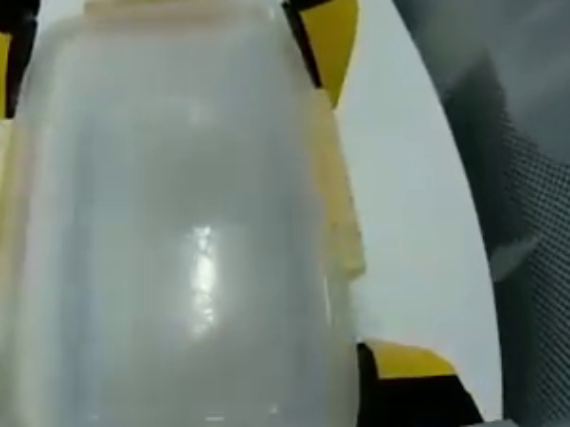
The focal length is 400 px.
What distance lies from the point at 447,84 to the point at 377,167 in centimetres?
10.8

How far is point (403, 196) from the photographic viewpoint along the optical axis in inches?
8.28

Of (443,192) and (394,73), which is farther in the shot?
(394,73)

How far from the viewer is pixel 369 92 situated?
231mm

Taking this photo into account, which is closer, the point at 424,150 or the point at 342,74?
the point at 342,74

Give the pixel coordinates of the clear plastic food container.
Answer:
[168, 259]

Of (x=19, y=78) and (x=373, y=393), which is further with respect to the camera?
(x=19, y=78)

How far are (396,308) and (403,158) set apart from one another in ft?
0.265

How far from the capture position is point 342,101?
0.226 metres

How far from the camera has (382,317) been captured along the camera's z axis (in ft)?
0.615

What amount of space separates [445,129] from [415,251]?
79 millimetres

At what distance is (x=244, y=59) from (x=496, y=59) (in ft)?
0.564

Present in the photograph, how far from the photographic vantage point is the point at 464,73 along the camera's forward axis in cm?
25.2

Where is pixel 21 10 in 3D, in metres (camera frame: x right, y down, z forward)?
(-0.085, -0.068, 0.101)

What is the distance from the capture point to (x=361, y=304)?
0.618 feet

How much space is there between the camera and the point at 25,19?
0.344 feet

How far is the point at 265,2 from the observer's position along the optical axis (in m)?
0.248

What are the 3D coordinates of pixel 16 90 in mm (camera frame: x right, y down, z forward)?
(-100, -46, 122)
